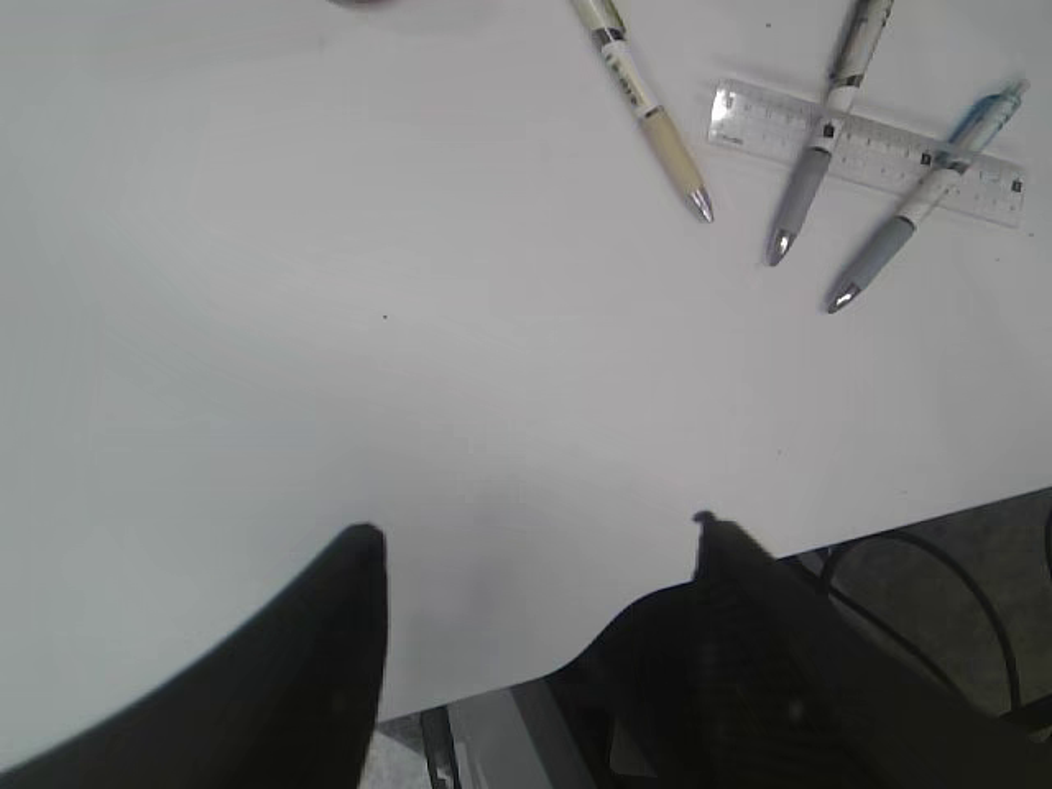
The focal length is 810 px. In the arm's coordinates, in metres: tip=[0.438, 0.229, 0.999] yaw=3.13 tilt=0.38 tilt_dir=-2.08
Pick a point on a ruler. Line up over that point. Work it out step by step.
Ruler: at (768, 124)
Where the gripper would land: (434, 421)
Offset right in the picture ≈ 0.150 m
Offset up in the picture ≈ 0.135 m
Picture right, in the arm's axes = (cos(yaw), sin(yaw)) = (cos(3.13), sin(3.13)) = (-1.000, 0.012)
Picture up, in the arm's axes = (-sin(yaw), cos(yaw)) = (-0.012, -1.000)
Move = offset right × picture right + offset up × picture up = 0.150 × (-1.000, 0.012) + 0.135 × (-0.012, -1.000) = (-0.152, -0.133) m
Goal = tip + move = (0.438, 0.229) + (-0.152, -0.133) = (0.286, 0.096) m
Distance to move = √((-0.152)² + (-0.133)²) = 0.202 m
Already lined up (within 0.02 m)? 0.202 ≥ 0.02, so no
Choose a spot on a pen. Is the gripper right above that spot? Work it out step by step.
Pen: at (678, 160)
Where the gripper would land: (434, 421)
Offset right in the picture ≈ 0.105 m
Offset up in the picture ≈ 0.114 m
Picture right, in the arm's axes = (cos(yaw), sin(yaw)) = (cos(3.13), sin(3.13)) = (-1.000, 0.012)
Picture up, in the arm's axes = (-sin(yaw), cos(yaw)) = (-0.012, -1.000)
Move = offset right × picture right + offset up × picture up = 0.105 × (-1.000, 0.012) + 0.114 × (-0.012, -1.000) = (-0.106, -0.113) m
Goal = tip + move = (0.438, 0.229) + (-0.106, -0.113) = (0.332, 0.116) m
Distance to move = √((-0.106)² + (-0.113)²) = 0.155 m
Lined up (within 0.02 m)? 0.155 ≥ 0.02, so no
